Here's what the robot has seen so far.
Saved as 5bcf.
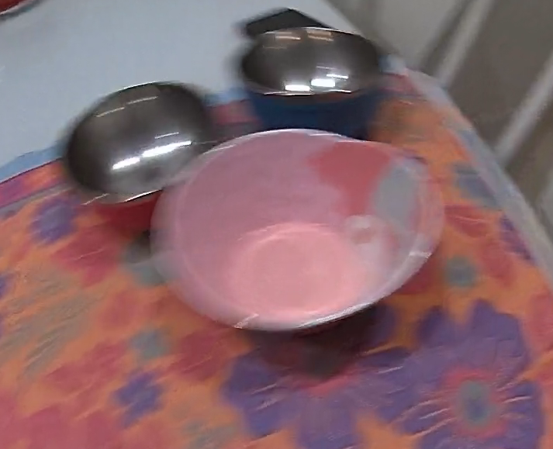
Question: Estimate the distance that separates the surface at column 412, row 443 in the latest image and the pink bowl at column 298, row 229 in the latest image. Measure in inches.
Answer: That's roughly 6.1 inches.

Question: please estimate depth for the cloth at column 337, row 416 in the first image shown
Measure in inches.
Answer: It's 9.7 inches away.

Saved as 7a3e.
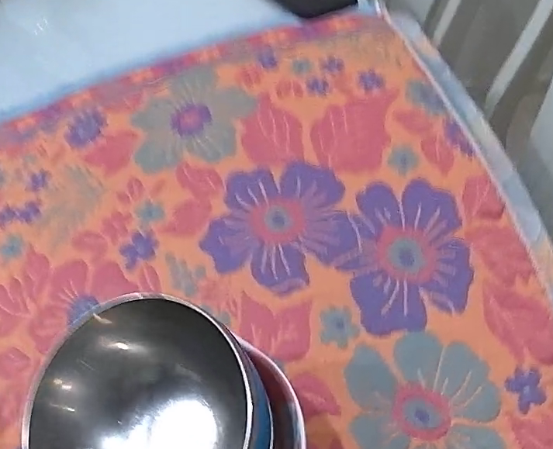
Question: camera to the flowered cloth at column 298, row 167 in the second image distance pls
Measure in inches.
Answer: 15.0 inches from the camera.

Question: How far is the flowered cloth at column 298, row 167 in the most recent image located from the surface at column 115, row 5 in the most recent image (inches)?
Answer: Somewhere around 18.4 inches.

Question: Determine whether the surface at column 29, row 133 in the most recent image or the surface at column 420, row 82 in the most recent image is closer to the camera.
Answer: That would be the surface at column 420, row 82 in the most recent image.

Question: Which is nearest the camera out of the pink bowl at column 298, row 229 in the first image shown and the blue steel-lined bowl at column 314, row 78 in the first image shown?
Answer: Should be the pink bowl.

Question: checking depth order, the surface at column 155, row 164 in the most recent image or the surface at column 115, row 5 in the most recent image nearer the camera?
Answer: Pretty sure it's the surface at column 155, row 164 in the most recent image.

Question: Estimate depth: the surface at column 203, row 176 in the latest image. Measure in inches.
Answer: Around 15.5 inches.

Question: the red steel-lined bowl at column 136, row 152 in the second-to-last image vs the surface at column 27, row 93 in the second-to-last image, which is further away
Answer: That would be the surface at column 27, row 93 in the second-to-last image.

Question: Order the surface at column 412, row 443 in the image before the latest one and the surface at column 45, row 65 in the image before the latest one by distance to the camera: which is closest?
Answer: It's the surface at column 412, row 443 in the image before the latest one.

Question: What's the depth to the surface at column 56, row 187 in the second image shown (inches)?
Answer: Roughly 16.7 inches from the viewpoint.

